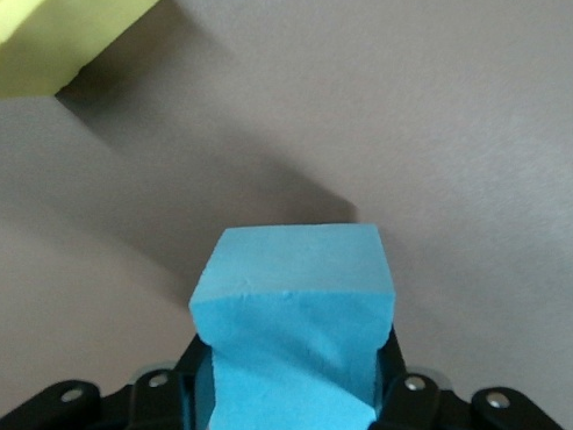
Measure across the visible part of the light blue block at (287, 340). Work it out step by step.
Real size ~ 5.5 cm
Edge pixels: (206, 342), (386, 339)
Apparent size = sqrt((386 - 206)**2 + (342 - 339)**2) = 180 px
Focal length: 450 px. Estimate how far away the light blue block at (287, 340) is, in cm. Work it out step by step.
Distance from the camera = focal length * real size / apparent size = 450 * 5.5 / 180 = 13.8 cm
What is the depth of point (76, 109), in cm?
18.5
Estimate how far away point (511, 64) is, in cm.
18.2
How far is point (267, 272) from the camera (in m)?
0.142
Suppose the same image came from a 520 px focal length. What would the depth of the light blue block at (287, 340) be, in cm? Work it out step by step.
Distance from the camera = focal length * real size / apparent size = 520 * 5.5 / 180 = 15.9 cm
